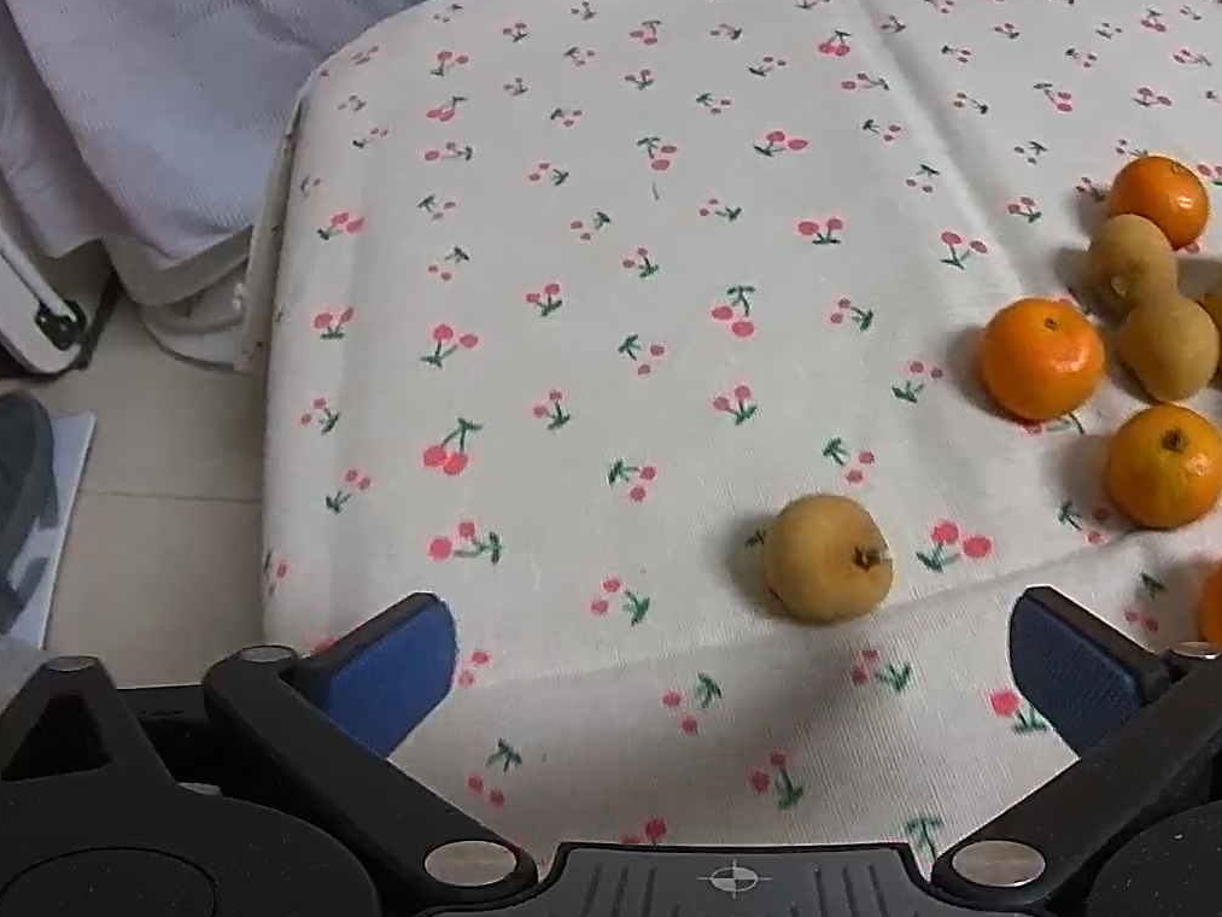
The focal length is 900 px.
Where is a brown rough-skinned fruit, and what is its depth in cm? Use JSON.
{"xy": [825, 554], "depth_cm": 18.7}
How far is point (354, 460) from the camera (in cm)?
22.6
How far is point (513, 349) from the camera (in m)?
0.25
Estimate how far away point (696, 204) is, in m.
0.28
